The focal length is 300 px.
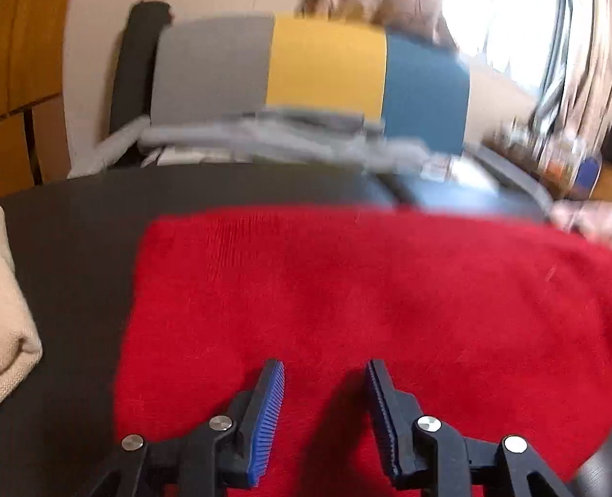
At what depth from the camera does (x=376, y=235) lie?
0.212m

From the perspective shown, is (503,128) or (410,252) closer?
(410,252)

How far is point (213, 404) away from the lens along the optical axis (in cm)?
10.9

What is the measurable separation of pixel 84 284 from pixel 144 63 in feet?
3.184

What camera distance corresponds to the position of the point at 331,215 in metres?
0.228

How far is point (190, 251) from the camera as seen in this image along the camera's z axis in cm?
18.7

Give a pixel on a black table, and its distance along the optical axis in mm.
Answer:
[73,240], 212 mm

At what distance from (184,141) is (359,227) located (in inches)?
24.40

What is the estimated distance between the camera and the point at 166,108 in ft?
2.639

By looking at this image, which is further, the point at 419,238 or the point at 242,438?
the point at 419,238

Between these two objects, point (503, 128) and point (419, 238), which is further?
point (503, 128)

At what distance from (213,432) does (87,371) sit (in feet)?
0.365

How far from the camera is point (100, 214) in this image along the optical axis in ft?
0.813

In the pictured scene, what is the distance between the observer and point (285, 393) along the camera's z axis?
0.385 feet

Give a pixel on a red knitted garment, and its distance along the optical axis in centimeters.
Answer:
[379,307], 15.9 centimeters

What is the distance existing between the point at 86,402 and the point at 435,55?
1.252 m

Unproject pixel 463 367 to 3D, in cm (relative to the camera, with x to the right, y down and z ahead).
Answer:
(8.2, 6.0, 13.0)

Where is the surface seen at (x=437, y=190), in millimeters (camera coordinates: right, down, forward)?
(190, -89, 401)

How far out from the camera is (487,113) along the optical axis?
1234 millimetres
